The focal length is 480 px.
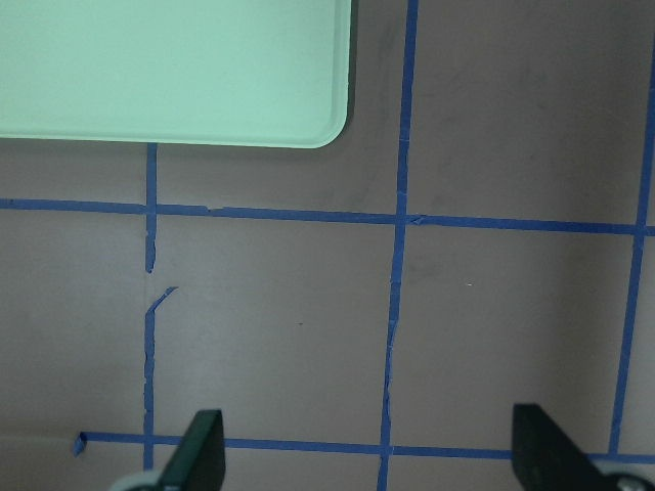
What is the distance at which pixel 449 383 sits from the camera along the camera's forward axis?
1.567 feet

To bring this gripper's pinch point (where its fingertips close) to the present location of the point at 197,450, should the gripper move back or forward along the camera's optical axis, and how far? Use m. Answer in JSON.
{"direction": "back", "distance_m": 0.040}

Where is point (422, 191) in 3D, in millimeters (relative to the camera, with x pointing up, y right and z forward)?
(54, 90, 458)

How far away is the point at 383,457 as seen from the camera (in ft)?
1.596

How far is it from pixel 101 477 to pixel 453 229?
439mm

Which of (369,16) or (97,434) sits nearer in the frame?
(369,16)

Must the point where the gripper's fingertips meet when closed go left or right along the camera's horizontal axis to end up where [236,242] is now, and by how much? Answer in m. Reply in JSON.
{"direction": "left", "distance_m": 0.102}

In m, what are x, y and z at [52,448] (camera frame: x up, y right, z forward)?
(-0.207, -0.284, 0.486)

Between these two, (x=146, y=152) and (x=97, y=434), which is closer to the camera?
(x=146, y=152)

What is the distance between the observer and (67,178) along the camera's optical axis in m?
0.458

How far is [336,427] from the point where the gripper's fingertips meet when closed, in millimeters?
346

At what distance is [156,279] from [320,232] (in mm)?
169

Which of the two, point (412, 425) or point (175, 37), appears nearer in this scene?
point (175, 37)

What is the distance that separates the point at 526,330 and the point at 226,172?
0.333m

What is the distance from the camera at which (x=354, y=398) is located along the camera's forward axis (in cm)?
48.0

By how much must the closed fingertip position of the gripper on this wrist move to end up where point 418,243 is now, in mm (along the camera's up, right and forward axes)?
(61, 75, 303)

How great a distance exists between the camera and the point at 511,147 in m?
0.453

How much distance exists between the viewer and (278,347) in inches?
18.67

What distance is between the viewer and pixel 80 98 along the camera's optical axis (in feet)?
1.465

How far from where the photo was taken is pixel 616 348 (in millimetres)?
474

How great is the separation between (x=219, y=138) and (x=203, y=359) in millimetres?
218

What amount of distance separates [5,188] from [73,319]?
0.143 meters

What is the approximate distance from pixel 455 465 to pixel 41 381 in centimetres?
43.1

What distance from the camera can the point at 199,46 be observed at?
441mm

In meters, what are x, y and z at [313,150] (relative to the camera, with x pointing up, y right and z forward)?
(0.092, -0.015, 0.454)
